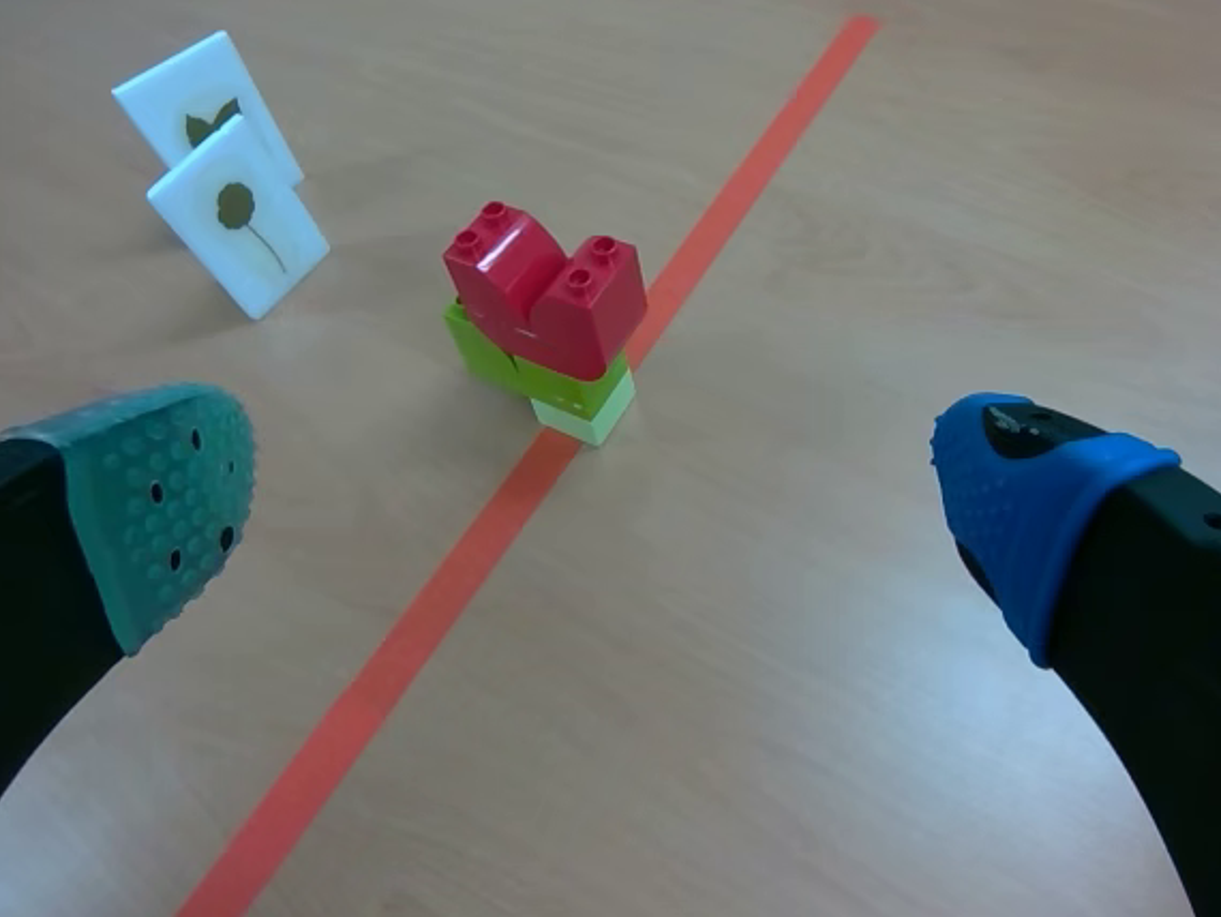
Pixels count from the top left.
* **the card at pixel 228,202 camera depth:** 38.9 centimetres
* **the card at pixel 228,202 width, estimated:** 5.8 centimetres
